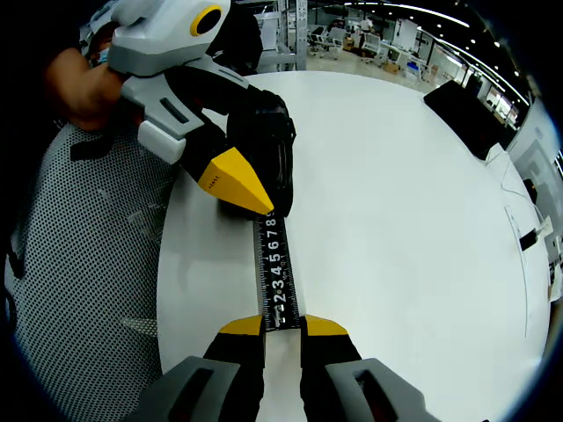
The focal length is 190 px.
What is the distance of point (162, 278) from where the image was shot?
0.13 meters

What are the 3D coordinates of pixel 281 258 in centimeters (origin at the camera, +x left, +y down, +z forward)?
(0.2, 2.4, 12.3)

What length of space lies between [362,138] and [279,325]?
0.761 feet

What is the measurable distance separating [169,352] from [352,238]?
18.5cm

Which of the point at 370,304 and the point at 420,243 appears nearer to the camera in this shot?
the point at 370,304

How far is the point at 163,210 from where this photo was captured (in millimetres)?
180

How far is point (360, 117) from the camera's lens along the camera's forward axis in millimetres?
239

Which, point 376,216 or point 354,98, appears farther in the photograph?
point 354,98

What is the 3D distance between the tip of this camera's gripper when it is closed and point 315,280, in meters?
0.03

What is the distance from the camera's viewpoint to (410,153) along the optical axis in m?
0.20

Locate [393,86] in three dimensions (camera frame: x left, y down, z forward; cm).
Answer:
(-30.7, -37.8, 34.8)

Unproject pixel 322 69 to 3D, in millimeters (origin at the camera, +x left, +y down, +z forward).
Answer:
(-534, -2094, 1891)

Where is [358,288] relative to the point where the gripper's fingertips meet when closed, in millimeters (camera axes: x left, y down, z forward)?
(-54, -10, 5)

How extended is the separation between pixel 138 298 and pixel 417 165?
0.36m

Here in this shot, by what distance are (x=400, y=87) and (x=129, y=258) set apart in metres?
0.69

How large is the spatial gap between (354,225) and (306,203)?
4.7cm

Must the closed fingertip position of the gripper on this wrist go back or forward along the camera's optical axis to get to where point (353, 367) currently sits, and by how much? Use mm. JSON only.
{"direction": "back", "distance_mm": 77}

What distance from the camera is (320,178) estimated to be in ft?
0.59

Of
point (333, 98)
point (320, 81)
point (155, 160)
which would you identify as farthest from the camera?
point (320, 81)

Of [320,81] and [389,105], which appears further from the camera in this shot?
[320,81]

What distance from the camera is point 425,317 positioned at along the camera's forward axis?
113 mm

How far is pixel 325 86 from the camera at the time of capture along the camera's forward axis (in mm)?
296

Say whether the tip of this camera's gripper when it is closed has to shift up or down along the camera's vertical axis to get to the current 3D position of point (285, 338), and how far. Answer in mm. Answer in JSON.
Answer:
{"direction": "down", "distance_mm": 21}

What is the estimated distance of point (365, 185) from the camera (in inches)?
6.90

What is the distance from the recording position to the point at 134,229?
0.483 ft

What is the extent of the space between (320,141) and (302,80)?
23.2 cm

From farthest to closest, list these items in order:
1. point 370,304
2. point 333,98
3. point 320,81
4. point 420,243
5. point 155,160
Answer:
point 320,81 → point 333,98 → point 155,160 → point 420,243 → point 370,304
